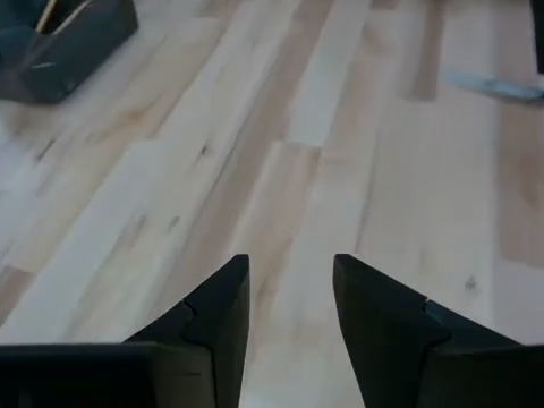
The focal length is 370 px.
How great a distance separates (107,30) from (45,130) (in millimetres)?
137

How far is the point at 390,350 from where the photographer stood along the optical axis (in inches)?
2.82

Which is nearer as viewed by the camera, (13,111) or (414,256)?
(414,256)

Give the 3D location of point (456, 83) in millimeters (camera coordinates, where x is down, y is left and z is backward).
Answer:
(-115, -175, -356)

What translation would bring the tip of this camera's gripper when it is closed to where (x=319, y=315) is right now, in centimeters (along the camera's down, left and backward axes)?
(5.2, -2.4, -12.7)

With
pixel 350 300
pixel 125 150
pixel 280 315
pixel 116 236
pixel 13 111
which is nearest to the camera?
pixel 350 300

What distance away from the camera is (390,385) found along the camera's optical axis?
72mm

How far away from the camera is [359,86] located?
362 millimetres

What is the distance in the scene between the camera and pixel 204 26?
1.465 feet

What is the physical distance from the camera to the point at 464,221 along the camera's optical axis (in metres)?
0.270

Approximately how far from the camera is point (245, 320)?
0.298 feet

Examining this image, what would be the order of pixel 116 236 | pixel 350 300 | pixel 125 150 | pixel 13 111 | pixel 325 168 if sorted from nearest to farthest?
pixel 350 300, pixel 116 236, pixel 325 168, pixel 125 150, pixel 13 111

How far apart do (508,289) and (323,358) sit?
0.419 ft

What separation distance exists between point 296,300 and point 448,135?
0.644ft

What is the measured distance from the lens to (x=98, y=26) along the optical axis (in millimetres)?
391

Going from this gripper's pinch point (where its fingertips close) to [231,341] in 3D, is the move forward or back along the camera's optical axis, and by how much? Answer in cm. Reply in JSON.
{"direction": "back", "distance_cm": 3.8}

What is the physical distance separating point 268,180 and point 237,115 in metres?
0.087

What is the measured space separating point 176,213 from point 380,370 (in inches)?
9.34

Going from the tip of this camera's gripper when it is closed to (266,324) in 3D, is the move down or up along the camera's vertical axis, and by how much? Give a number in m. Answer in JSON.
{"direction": "down", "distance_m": 0.058}

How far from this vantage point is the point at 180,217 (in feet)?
0.945

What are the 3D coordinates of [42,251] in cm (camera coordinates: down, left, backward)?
(3.7, 18.0, -27.8)

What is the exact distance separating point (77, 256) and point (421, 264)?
251mm

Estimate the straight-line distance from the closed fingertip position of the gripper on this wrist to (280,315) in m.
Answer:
0.139

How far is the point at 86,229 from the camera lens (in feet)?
0.943

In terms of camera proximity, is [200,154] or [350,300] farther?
[200,154]

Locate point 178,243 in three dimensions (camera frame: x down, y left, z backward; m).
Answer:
(0.029, 0.071, -0.274)

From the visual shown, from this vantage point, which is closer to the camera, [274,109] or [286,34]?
[274,109]
